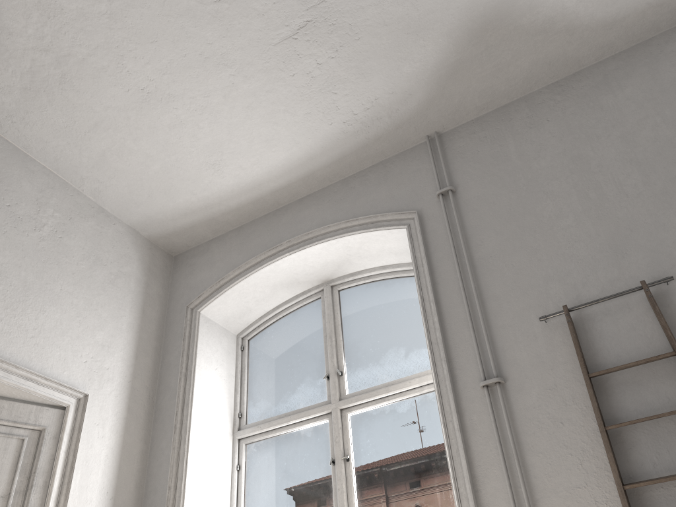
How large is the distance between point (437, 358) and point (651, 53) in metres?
2.32

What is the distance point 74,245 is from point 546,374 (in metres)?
3.25

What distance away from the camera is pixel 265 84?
12.4 ft

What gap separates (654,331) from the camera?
9.22 ft

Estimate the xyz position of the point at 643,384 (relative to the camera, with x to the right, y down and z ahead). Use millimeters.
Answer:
(1418, 585, 2718)

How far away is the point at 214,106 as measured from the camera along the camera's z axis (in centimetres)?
388

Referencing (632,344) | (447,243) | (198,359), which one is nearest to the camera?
(632,344)

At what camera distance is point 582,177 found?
11.2ft

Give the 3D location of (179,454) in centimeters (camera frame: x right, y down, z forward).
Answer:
(-107, 132, 395)

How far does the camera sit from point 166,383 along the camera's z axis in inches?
172

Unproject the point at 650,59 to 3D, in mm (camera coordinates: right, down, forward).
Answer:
(1923, -1227, 3600)

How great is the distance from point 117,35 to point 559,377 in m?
3.10

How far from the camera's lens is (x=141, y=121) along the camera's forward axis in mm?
3941

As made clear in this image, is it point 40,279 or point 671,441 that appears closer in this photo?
point 671,441

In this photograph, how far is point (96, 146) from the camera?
4.08 meters

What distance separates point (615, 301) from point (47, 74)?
3528 mm

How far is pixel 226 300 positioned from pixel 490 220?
214 cm

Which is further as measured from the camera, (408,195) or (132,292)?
(132,292)

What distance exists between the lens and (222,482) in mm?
4123

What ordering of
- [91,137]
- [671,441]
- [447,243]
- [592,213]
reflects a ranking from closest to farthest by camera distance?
[671,441] → [592,213] → [447,243] → [91,137]

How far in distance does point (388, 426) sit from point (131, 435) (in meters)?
1.76

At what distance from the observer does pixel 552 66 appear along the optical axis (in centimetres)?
381
